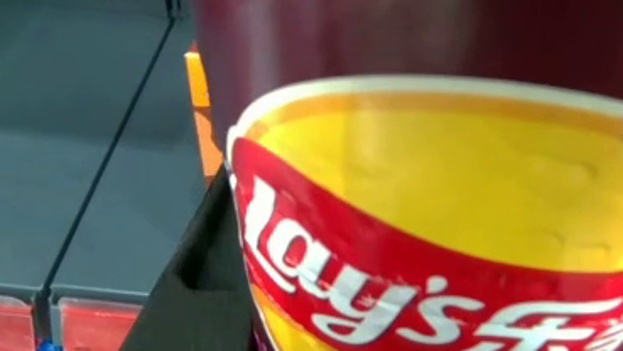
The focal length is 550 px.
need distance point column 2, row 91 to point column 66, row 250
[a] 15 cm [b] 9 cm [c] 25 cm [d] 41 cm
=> [a] 15 cm
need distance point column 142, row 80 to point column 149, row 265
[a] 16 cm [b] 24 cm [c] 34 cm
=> [a] 16 cm
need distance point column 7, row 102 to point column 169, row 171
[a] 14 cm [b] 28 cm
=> [a] 14 cm
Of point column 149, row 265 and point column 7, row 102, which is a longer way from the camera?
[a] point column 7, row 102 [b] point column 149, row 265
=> [a] point column 7, row 102
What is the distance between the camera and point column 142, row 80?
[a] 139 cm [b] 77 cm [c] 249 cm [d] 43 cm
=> [d] 43 cm
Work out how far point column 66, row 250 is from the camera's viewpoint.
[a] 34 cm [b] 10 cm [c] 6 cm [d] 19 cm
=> [a] 34 cm
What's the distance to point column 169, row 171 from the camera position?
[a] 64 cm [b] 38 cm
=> [b] 38 cm
